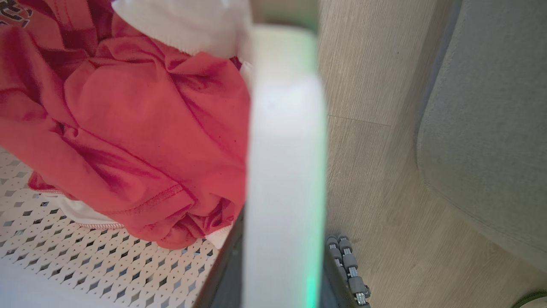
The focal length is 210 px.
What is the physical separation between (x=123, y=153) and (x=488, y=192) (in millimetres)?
310

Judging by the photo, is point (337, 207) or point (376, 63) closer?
point (376, 63)

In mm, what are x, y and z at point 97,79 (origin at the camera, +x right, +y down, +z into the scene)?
(-144, -60, 168)

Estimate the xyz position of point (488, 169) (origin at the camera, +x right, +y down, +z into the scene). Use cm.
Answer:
(17.9, 1.4, 16.8)

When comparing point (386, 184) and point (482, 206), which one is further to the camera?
point (386, 184)

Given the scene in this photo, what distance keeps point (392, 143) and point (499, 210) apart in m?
0.255

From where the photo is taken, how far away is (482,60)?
19.5 centimetres

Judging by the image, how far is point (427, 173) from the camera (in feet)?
0.825

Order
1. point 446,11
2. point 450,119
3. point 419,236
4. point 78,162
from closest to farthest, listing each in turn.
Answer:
point 78,162, point 450,119, point 446,11, point 419,236

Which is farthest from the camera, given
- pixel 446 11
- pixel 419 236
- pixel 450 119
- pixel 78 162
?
pixel 419 236

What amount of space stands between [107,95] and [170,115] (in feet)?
0.173

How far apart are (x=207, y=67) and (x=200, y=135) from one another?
0.192 ft

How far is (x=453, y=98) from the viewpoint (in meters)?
0.220

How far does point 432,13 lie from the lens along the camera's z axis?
1.100 ft

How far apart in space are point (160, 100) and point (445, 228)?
58.0 centimetres

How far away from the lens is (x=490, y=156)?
168 millimetres

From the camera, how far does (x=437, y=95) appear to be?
0.805 ft

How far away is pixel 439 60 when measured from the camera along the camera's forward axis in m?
0.269

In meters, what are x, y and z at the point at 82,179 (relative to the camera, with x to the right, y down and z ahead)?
(-0.156, 0.022, 0.167)

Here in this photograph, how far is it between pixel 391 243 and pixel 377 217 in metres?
0.079

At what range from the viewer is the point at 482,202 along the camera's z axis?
17.5cm

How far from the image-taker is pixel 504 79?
0.169m
